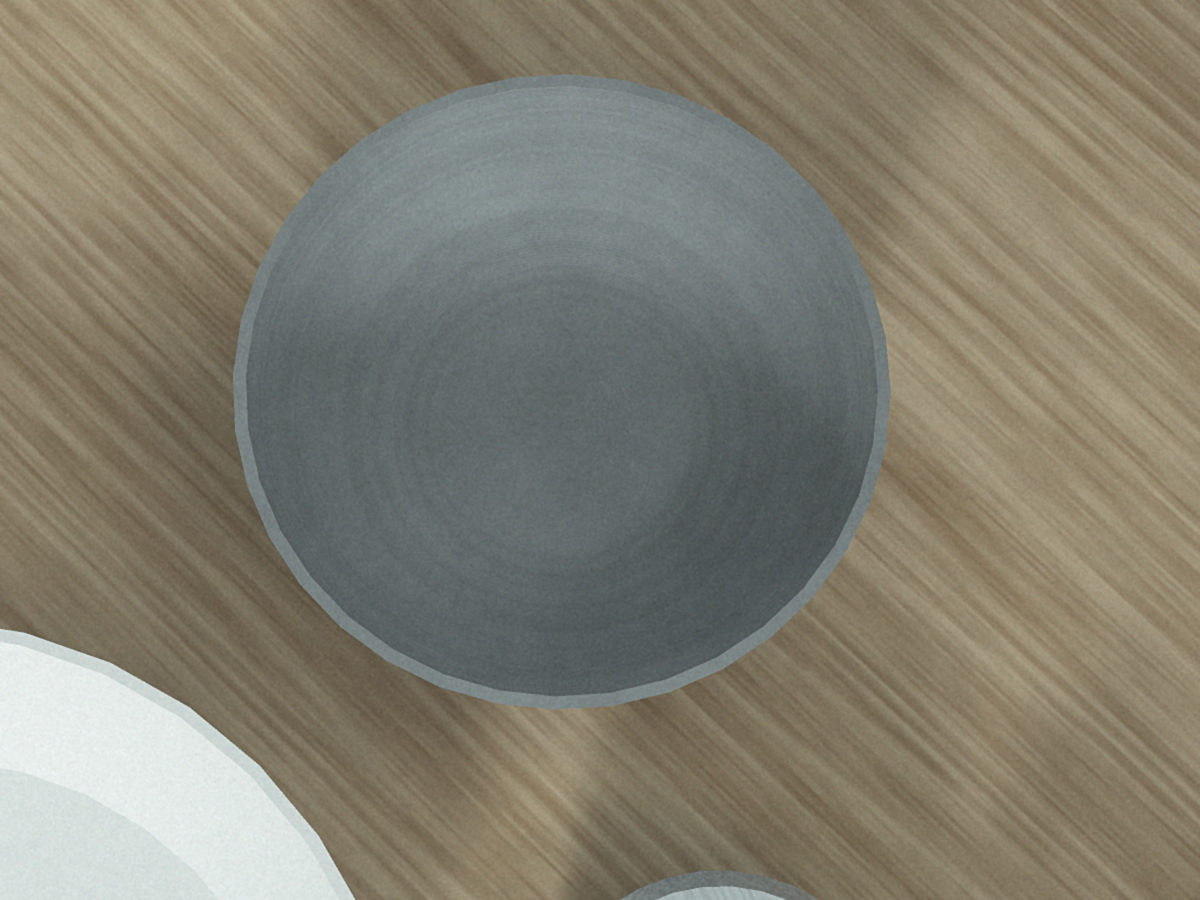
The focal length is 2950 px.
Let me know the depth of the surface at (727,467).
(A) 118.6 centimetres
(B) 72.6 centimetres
B
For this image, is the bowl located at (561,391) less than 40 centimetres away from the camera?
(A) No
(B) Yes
A
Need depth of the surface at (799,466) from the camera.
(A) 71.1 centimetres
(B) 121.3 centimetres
A
